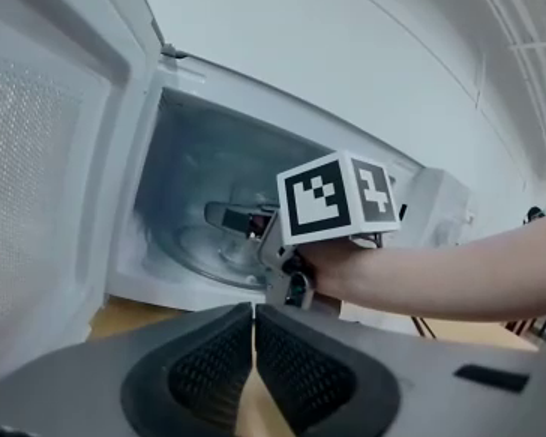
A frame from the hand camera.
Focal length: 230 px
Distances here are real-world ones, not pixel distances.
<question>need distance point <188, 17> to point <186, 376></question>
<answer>81.3 cm</answer>
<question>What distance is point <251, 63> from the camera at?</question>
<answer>57.0 cm</answer>
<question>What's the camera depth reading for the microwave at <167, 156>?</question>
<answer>39.4 cm</answer>
